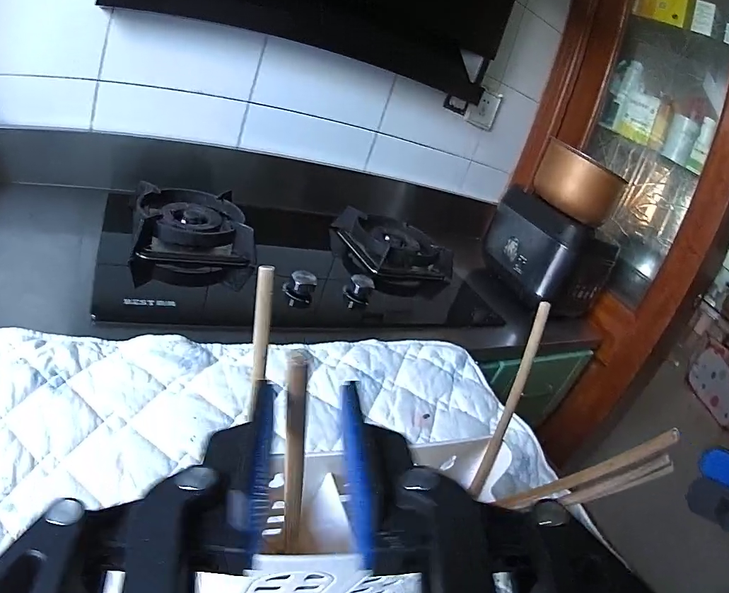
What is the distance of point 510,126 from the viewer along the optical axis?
1.204m

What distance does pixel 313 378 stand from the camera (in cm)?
50.0

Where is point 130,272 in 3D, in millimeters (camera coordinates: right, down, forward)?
(-343, -35, 577)

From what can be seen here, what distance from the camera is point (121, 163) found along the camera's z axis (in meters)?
0.778

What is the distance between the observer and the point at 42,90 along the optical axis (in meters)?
0.627

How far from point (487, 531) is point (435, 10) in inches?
40.24

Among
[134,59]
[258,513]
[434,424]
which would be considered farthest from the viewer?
[134,59]

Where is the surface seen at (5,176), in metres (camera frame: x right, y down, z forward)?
(-0.733, -0.248, 0.648)

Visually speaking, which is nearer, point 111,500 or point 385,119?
point 111,500

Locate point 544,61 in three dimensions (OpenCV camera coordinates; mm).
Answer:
(576, -708, 1123)

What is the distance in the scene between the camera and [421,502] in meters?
0.077

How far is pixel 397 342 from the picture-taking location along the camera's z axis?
63.9 cm

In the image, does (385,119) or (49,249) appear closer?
(49,249)

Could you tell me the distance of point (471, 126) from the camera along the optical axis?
1147 mm

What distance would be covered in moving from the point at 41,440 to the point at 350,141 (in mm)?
926

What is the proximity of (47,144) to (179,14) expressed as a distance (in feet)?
1.237

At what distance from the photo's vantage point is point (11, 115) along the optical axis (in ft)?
2.024

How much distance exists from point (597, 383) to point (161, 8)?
134.2 centimetres

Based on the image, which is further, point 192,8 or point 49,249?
point 192,8

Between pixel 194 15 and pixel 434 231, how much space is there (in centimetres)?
83.4

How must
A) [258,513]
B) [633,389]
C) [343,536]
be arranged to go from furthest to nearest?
[633,389]
[343,536]
[258,513]

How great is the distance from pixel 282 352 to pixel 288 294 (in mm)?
185

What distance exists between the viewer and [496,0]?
853 millimetres
